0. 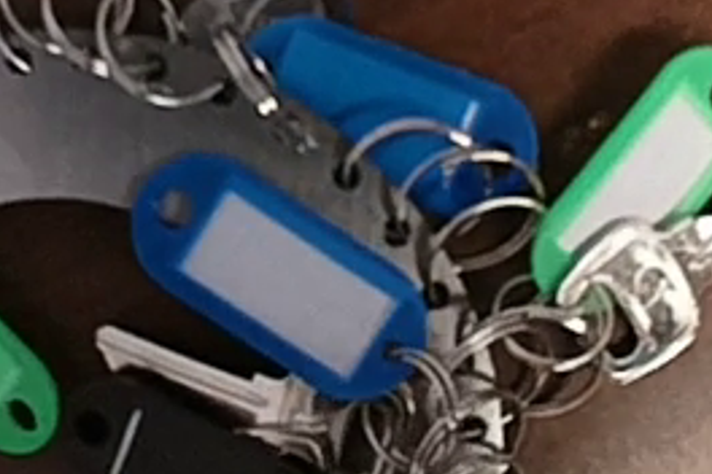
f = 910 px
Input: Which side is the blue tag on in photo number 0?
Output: left
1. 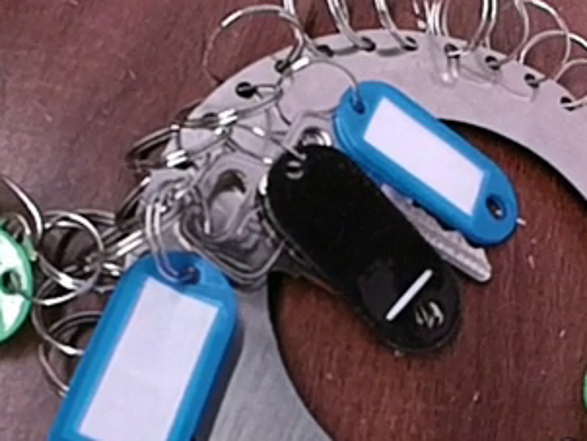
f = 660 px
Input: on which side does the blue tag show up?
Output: right
